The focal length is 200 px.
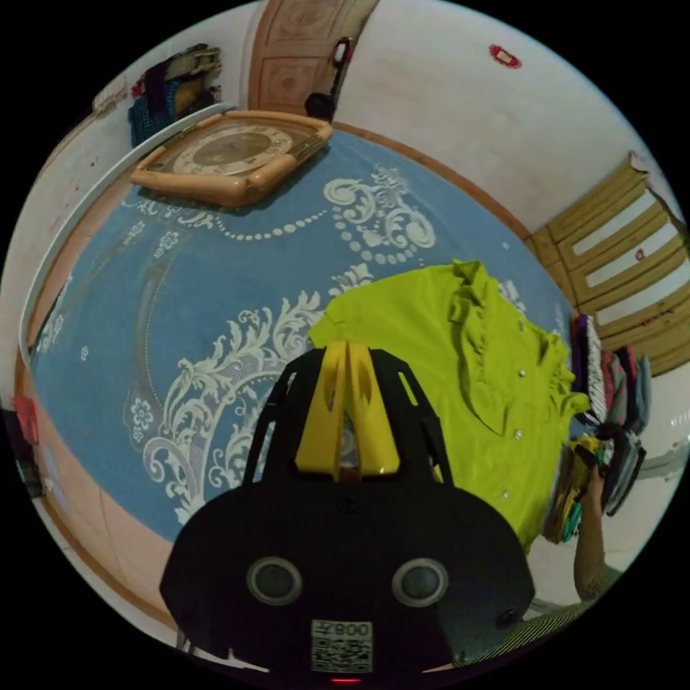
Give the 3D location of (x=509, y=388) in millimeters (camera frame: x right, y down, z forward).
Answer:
(396, 91, 392)

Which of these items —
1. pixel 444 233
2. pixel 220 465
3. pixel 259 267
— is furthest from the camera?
pixel 444 233

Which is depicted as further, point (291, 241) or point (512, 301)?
point (512, 301)

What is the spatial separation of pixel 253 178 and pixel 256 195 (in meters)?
0.04

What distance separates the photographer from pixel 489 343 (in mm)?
391

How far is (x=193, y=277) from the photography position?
272mm

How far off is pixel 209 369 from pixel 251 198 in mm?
322

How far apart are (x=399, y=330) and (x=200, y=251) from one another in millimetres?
385

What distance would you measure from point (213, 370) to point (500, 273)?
74.0 centimetres

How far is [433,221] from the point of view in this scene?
43.9cm

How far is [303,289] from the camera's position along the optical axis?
1.040 feet

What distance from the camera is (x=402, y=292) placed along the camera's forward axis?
0.34 metres

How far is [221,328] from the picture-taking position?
271 mm

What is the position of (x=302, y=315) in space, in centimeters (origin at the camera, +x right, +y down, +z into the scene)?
(-6.9, -5.5, 30.8)

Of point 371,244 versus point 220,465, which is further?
point 371,244

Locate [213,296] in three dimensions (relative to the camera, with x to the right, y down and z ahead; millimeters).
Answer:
(-214, -87, 277)

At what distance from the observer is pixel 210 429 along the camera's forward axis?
0.775 ft

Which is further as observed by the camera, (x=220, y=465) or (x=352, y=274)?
(x=352, y=274)

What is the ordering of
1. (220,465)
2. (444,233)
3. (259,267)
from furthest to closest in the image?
(444,233) → (259,267) → (220,465)

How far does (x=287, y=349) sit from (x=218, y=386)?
4.61 inches

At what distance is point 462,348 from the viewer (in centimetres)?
35.2

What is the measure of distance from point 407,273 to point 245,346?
30.8cm

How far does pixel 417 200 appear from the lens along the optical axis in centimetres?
44.5
